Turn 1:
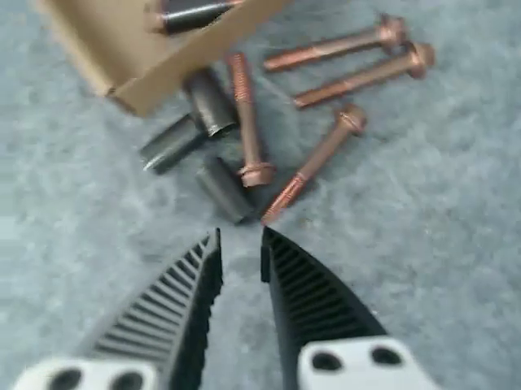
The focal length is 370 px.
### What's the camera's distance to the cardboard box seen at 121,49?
22.6 centimeters

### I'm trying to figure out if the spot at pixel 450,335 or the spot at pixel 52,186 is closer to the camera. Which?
the spot at pixel 450,335

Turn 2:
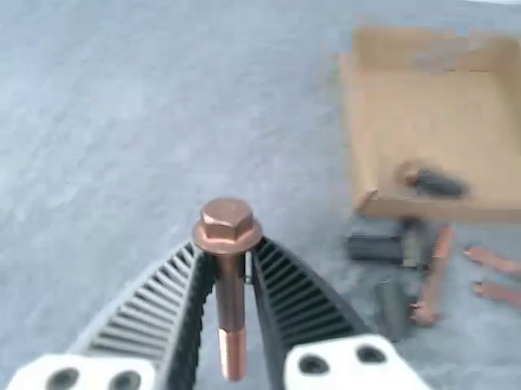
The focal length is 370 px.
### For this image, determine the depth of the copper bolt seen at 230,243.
11.3 centimeters

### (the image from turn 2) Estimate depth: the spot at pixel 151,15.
38.8 centimeters

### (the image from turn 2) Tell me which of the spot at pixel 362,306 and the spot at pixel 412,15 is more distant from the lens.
the spot at pixel 412,15

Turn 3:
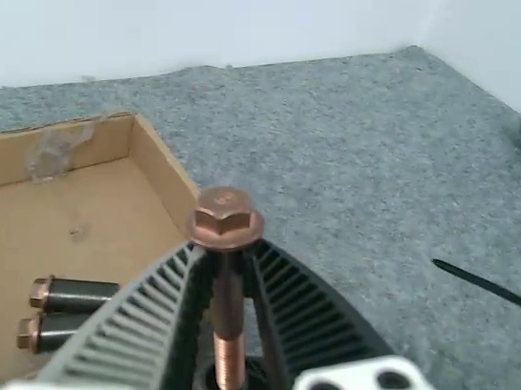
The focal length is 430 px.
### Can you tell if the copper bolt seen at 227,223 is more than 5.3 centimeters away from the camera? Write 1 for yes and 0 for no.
1

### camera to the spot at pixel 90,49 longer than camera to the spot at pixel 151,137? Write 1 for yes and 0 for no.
1

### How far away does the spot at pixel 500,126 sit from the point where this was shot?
57.5 centimeters

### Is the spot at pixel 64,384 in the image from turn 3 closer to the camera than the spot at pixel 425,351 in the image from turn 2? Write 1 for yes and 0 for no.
1

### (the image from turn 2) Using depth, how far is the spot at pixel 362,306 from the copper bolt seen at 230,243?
15.1 centimeters

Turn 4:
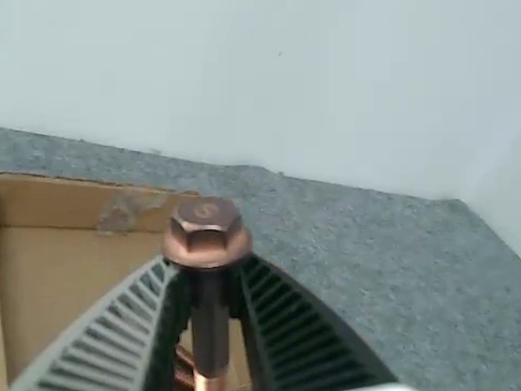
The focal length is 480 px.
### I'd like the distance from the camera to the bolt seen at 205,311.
12.1 centimeters

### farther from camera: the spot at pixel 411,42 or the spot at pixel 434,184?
the spot at pixel 434,184

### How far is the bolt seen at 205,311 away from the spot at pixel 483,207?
70.2 centimeters

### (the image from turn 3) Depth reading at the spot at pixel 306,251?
34.8 centimeters

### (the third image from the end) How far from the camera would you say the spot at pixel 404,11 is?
38.0 centimeters

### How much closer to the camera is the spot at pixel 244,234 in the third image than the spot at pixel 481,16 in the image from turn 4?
38.2 centimeters

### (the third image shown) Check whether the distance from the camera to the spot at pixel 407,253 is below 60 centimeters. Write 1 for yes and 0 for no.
1

